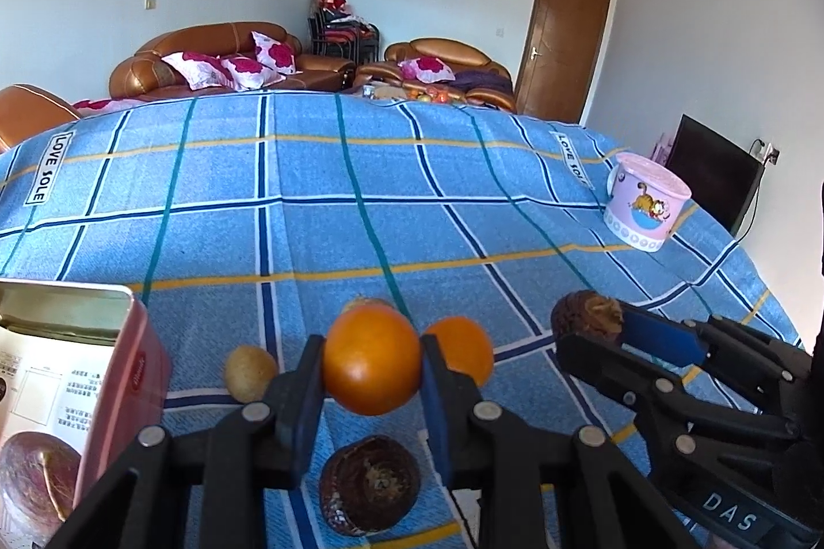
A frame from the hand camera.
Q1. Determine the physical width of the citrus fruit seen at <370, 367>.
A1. 3.0 centimetres

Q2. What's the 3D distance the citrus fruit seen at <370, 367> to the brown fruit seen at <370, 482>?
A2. 4.6 centimetres

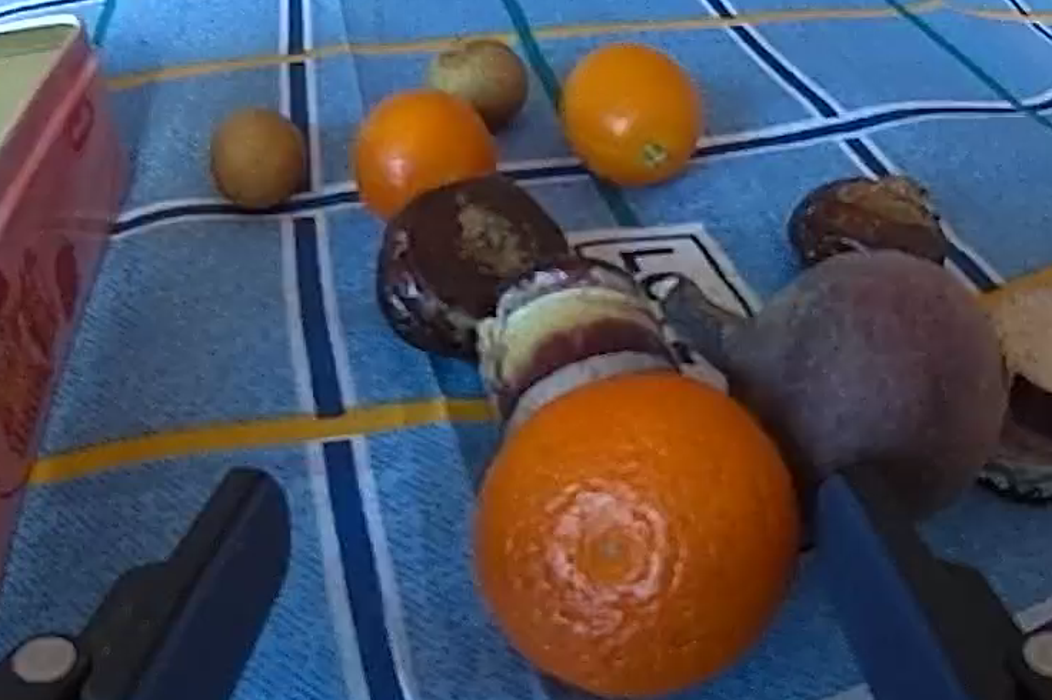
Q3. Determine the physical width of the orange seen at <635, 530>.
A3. 4.5 centimetres

